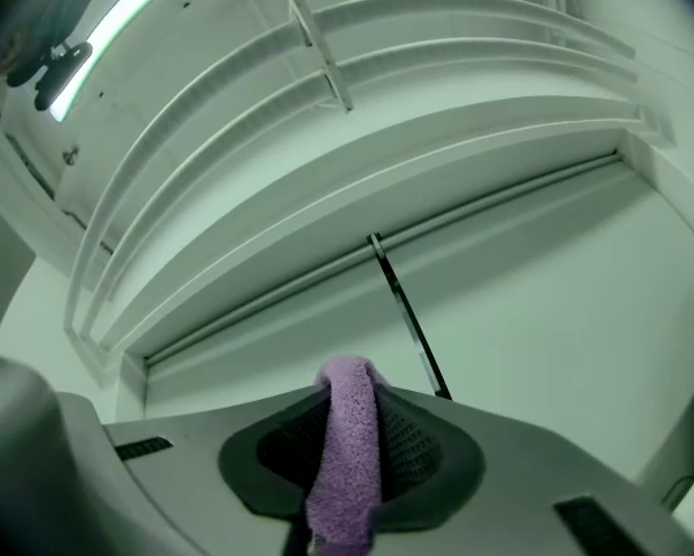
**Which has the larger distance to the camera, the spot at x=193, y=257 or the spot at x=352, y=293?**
spot at x=193, y=257

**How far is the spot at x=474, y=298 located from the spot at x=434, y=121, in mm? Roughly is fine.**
705

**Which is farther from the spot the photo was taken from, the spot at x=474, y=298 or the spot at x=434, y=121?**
spot at x=434, y=121

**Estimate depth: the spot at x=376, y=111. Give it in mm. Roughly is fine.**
629

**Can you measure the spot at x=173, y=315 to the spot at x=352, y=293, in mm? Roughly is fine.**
926

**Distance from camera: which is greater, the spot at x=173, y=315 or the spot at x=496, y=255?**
spot at x=173, y=315

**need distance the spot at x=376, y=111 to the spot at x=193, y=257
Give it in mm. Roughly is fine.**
1054

